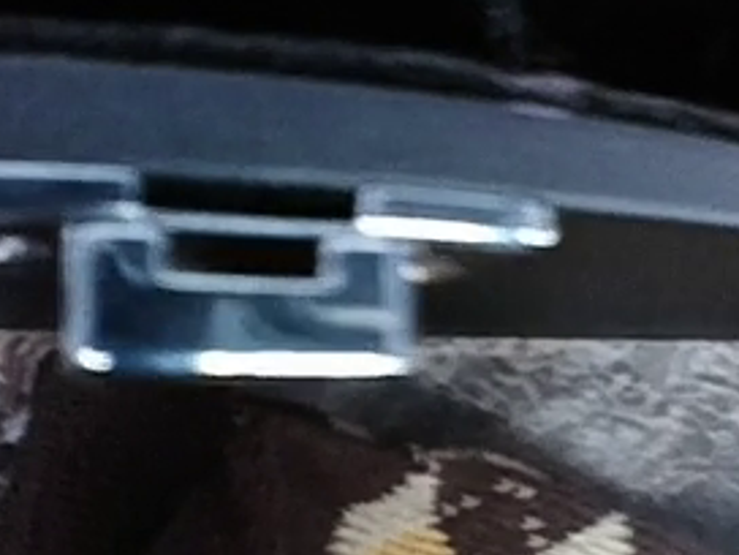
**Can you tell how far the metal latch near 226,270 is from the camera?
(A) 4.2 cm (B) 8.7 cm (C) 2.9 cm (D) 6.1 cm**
(A) 4.2 cm

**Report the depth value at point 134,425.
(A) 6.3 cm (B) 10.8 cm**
(B) 10.8 cm

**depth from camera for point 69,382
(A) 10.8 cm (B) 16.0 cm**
(A) 10.8 cm

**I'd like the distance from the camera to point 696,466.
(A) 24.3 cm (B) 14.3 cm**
(B) 14.3 cm

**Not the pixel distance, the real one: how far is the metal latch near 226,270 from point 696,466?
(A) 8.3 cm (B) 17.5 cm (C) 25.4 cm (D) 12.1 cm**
(D) 12.1 cm

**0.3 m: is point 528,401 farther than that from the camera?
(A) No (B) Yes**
(A) No

